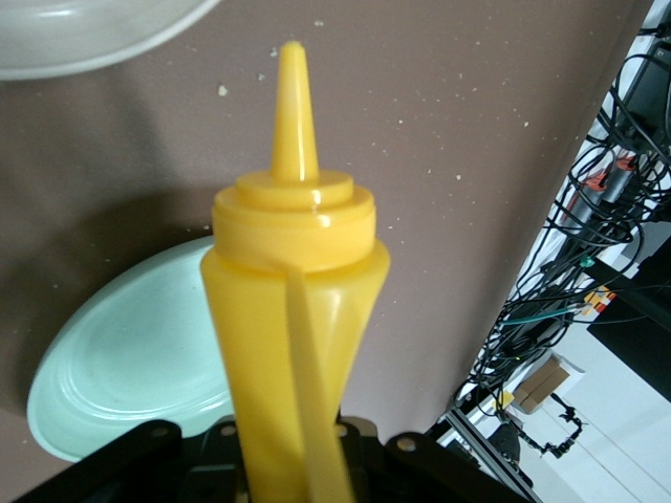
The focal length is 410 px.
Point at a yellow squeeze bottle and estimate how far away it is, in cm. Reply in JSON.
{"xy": [295, 269], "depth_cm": 8.9}
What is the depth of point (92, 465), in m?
0.097
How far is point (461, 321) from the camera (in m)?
0.667
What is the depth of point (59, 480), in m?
0.091
